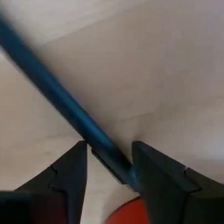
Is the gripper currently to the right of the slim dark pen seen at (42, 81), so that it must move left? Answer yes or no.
Yes.

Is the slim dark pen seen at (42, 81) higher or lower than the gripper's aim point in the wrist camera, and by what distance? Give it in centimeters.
Up 3.8 centimetres.

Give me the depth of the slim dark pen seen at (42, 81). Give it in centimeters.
~9.4 centimetres.

